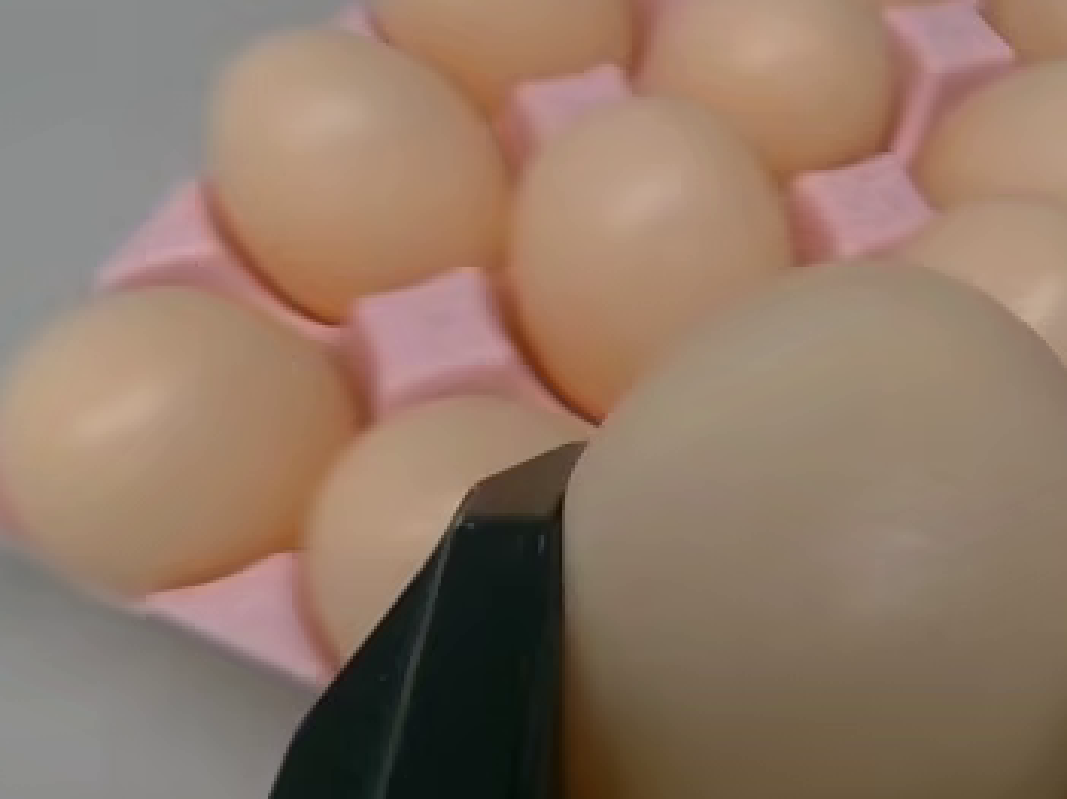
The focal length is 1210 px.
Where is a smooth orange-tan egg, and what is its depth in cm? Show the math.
Pixel: (165, 435)
Opposite edges: (84, 580), (233, 305)
Apparent span = √((233 - 84)² + (580 - 305)²) = 313 px
Real span ≈ 3.5 cm
Distance from the camera = focal length · real span / apparent span = 1210 · 3.5 / 313 = 13.5 cm
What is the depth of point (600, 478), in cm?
7.9
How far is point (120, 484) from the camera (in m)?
0.13
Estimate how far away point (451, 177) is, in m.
0.16
